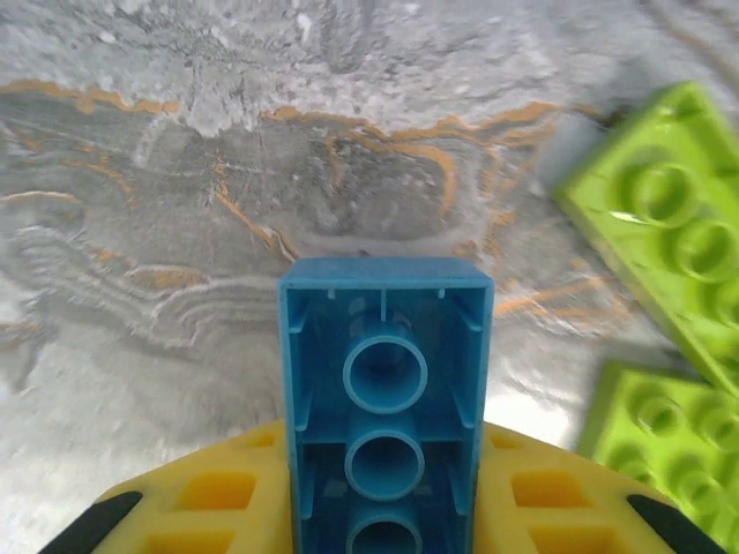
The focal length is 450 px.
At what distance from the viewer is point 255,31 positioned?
91 mm

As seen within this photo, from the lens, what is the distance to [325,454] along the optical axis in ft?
0.260

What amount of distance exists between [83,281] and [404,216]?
7.1 cm

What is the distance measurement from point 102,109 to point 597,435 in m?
0.132

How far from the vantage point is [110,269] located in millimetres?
97

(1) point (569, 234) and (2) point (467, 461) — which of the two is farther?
(1) point (569, 234)

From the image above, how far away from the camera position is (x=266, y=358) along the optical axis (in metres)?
0.104

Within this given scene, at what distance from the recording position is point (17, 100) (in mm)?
90

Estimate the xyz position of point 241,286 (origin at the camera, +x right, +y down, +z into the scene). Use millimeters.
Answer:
(-30, 2, 100)

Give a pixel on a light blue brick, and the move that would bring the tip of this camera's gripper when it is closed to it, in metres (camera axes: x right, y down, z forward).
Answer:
(383, 382), offset (0.000, -0.018, -0.018)

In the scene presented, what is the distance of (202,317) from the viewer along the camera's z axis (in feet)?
0.332

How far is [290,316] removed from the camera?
0.064m

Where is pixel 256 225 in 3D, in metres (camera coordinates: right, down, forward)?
(-0.026, -0.011, 0.098)

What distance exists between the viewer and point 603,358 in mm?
111

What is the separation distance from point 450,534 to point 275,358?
5.7 centimetres

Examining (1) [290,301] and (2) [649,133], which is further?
(2) [649,133]

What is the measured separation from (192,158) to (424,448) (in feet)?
0.242
